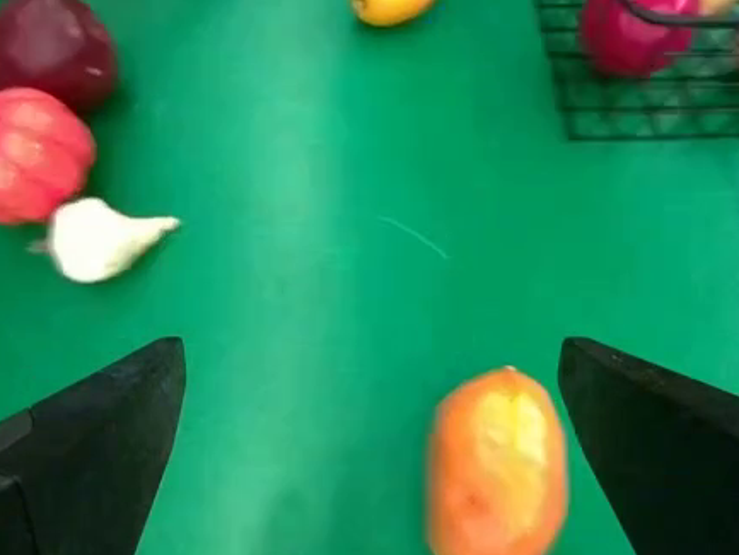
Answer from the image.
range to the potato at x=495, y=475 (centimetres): 22.7
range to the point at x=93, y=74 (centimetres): 34.0
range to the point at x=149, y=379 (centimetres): 8.7
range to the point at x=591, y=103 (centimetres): 39.1
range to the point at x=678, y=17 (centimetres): 25.5
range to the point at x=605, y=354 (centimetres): 9.9
